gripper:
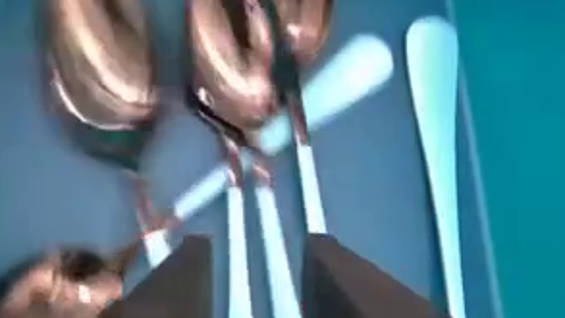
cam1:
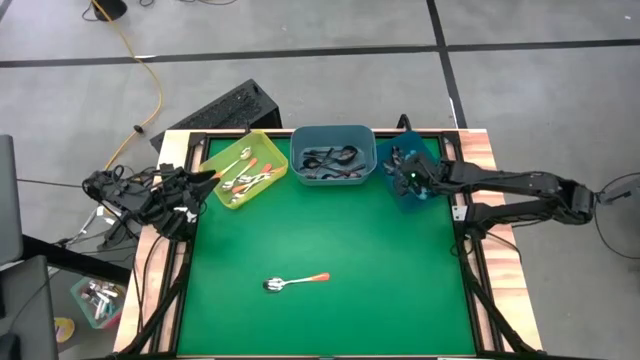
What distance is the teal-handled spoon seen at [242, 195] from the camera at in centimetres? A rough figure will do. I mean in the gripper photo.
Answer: about 20 cm
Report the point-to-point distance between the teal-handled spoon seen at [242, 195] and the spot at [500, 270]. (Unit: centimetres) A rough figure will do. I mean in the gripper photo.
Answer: about 9 cm
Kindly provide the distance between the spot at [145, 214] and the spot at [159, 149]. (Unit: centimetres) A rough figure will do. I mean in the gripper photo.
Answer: about 2 cm
